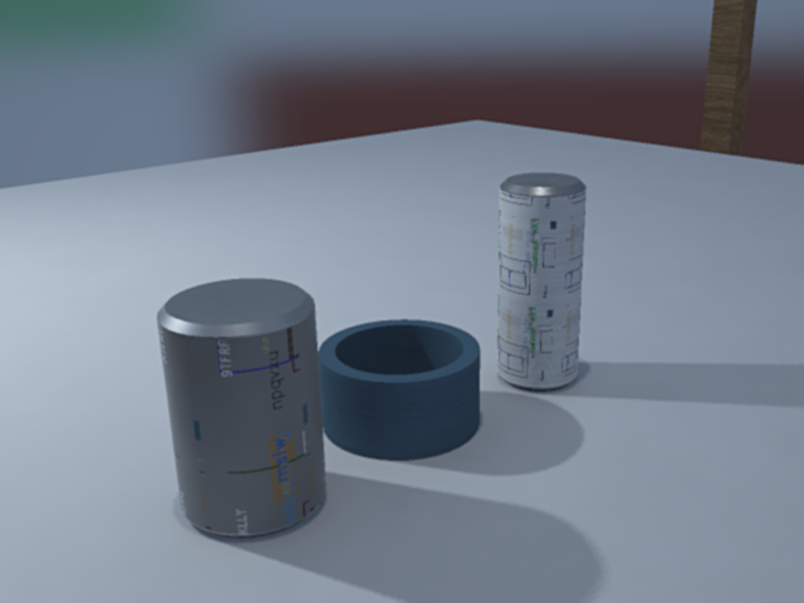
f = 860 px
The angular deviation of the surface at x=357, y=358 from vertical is 0°.
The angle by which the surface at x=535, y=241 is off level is 90°.
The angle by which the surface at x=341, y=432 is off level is 90°.
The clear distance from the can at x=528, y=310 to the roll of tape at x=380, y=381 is 3.4 cm.
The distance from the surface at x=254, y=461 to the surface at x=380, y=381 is 9.3 cm.
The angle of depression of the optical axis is 20°.
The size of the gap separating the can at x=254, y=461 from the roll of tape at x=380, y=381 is 2.8 cm.
